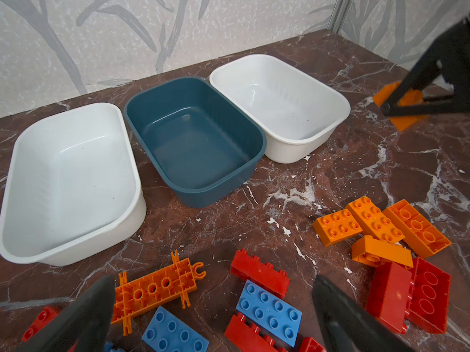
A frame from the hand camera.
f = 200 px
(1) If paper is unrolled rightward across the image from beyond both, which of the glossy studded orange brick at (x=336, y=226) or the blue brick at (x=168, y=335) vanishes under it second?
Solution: The glossy studded orange brick
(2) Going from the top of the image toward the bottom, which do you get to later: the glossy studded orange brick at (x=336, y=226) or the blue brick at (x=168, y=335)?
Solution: The blue brick
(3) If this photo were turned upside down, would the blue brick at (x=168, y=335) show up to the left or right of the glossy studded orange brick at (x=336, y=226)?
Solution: Right
